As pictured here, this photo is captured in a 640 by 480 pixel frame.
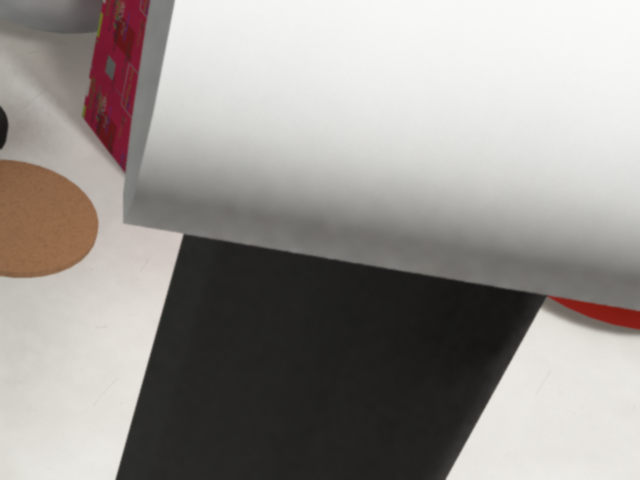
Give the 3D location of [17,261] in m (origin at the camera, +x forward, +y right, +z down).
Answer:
(1.079, -0.159, 0.011)

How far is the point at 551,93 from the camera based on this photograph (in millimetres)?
356

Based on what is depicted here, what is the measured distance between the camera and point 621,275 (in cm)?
38.5

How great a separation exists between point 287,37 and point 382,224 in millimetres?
45

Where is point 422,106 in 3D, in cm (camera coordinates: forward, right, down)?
(35.6, 1.8, -2.3)

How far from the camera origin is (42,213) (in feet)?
3.652

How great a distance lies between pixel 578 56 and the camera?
353 millimetres

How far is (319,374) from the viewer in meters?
0.444

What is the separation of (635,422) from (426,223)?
0.742 m

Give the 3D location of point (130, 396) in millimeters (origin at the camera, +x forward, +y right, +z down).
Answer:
(1026, -95, 78)

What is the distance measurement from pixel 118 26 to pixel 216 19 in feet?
2.610

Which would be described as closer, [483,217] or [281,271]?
[483,217]

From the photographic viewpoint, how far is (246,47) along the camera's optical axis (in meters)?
0.350

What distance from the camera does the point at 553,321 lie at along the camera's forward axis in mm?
1145

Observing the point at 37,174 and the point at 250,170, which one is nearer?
the point at 250,170

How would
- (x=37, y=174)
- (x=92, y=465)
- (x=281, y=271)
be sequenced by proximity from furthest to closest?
(x=37, y=174)
(x=92, y=465)
(x=281, y=271)

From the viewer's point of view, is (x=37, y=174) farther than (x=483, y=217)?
Yes

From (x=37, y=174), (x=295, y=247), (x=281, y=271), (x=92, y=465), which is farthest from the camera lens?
(x=37, y=174)

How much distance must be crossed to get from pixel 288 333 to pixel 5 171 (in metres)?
0.718

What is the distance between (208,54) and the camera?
13.77 inches

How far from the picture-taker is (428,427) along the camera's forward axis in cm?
46.8
